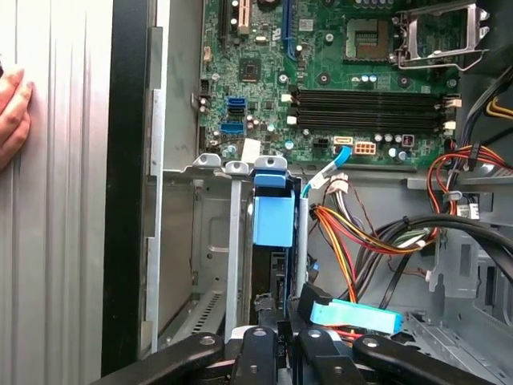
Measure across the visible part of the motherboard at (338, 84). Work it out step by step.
Physical span ≈ 24.2 cm
Edges: (200, 84), (458, 84)
Span in pixels = 458 − 200 = 258 px
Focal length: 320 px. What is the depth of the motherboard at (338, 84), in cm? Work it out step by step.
Distance = focal length × physical span / span in pixels = 320 × 24.2 / 258 = 30.0 cm
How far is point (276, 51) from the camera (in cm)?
30.6
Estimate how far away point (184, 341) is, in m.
0.105
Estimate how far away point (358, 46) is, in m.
0.299
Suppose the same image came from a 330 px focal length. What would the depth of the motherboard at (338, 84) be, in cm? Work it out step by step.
Distance = focal length × physical span / span in pixels = 330 × 24.2 / 258 = 31.0 cm
